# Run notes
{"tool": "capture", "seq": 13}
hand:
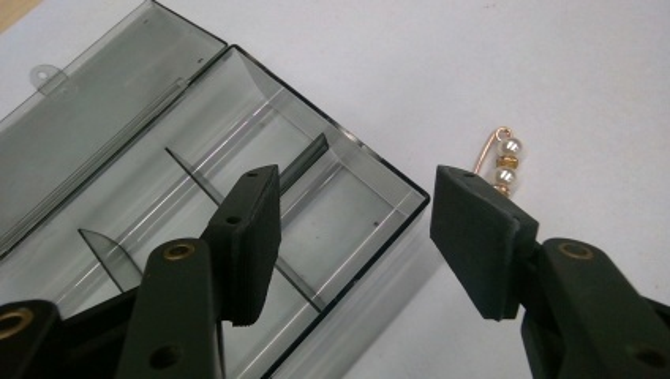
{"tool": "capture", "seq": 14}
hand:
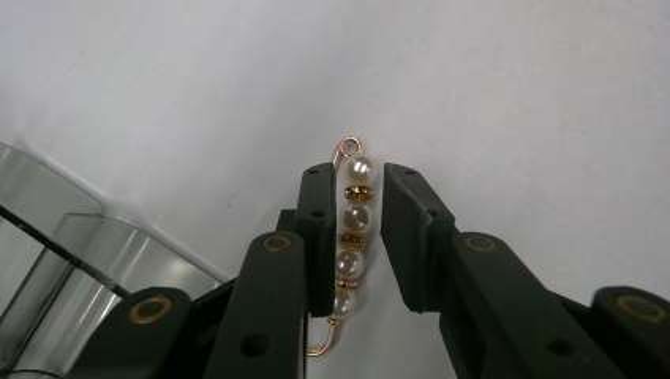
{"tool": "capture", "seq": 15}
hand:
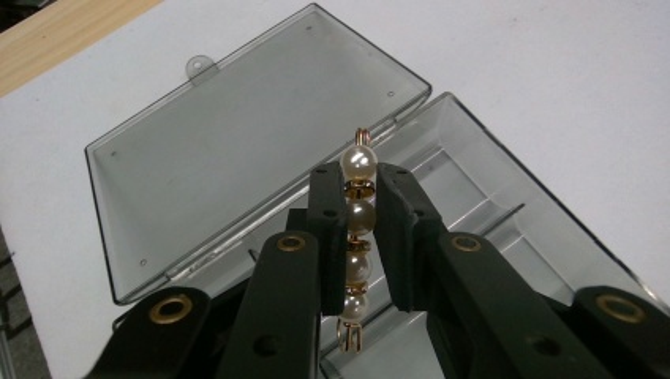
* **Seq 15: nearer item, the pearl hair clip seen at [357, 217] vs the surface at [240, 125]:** the pearl hair clip seen at [357, 217]
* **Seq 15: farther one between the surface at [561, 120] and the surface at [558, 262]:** the surface at [561, 120]
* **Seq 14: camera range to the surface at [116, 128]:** 5 inches
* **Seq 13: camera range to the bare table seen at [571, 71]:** 7 inches
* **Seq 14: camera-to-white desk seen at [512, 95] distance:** 5 inches
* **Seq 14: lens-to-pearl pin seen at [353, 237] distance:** 4 inches
